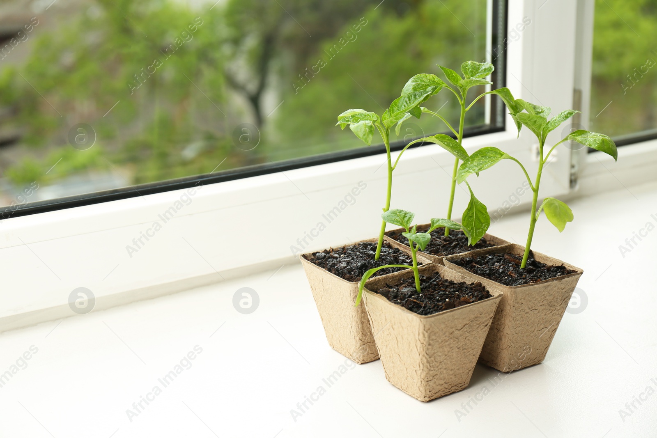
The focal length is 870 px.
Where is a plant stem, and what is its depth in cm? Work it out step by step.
Position in the image: (456, 161)
Opposite edges: (446, 235), (465, 96)
Apparent span = √((465 − 446)² + (235 − 96)²) = 140 px
Real span ≈ 10.1 cm
Depth = focal length × real span / apparent span = 870 × 10.1 / 140 = 62.8 cm
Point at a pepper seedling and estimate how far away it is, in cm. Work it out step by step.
Position in the image: (387, 122)
Opposite edges: (375, 259), (414, 76)
Apparent span = √((414 − 375)² + (259 − 76)²) = 187 px
Real span ≈ 12.5 cm
Depth = focal length × real span / apparent span = 870 × 12.5 / 187 = 58.2 cm
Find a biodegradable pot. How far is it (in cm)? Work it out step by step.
Position in the image: (429, 338)
Opposite edges: (370, 319), (479, 353)
Apparent span = √((479 − 370)² + (353 − 319)²) = 114 px
Real span ≈ 7.5 cm
Depth = focal length × real span / apparent span = 870 × 7.5 / 114 = 57.2 cm
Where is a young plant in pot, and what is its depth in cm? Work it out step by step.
Position in the image: (363, 253)
Opposite edges: (338, 350), (403, 94)
Apparent span = √((403 − 338)² + (350 − 94)²) = 264 px
Real span ≈ 18.9 cm
Depth = focal length × real span / apparent span = 870 × 18.9 / 264 = 62.3 cm
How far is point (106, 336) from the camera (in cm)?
69.5
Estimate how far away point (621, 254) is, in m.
0.806
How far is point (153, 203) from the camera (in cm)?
74.3
